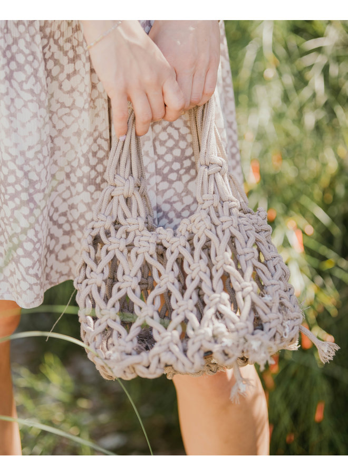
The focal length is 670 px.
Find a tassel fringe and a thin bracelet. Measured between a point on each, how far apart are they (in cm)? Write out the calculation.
Tassel fringe: pixel (239, 385), depth ≈ 76.1 cm
Thin bracelet: pixel (104, 34), depth ≈ 81.1 cm
Offset across the image ≈ 44.5 cm
Depth offset = 81.1 − 76.1 = 5.0 cm
Total distance = √(offset across the image² + depth offset²) = √(44.5² + 5.0²) = 44.8 cm
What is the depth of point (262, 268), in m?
0.81
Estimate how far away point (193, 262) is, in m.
0.80
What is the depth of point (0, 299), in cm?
94.8
